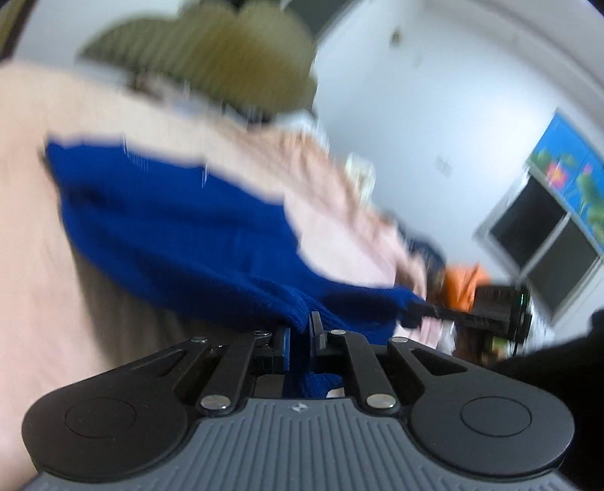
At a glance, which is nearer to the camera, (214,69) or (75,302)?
(75,302)

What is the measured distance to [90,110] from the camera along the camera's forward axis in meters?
0.410

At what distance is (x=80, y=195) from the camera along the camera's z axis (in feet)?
0.791

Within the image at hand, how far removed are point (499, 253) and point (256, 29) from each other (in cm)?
250.6

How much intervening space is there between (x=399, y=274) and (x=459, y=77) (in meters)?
2.300

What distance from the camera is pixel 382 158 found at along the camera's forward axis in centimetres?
238.3

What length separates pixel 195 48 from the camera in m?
1.215

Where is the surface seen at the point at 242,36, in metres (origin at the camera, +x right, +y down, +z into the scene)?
(-0.344, -1.306, 1.324)

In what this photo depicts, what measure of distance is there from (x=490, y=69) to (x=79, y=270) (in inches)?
120.11

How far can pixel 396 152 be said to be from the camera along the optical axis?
91.28 inches

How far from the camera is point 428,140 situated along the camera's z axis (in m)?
2.172

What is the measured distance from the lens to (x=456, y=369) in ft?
0.234

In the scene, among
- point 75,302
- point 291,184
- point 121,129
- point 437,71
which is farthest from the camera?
point 437,71

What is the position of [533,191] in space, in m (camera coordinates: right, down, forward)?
(2.018, -0.523, 1.769)

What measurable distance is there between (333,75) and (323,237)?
6.844 feet

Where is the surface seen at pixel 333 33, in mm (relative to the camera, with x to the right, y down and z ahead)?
(267, -1719, 1722)

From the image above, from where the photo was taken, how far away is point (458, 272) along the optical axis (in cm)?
95.4

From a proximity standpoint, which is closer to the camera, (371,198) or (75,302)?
(75,302)

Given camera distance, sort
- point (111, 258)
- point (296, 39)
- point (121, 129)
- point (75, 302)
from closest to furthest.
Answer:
point (75, 302) → point (111, 258) → point (121, 129) → point (296, 39)

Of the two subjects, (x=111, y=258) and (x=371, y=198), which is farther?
(x=371, y=198)

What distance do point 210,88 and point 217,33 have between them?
379mm

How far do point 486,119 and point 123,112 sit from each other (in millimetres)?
2628

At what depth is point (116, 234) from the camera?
21.6 centimetres
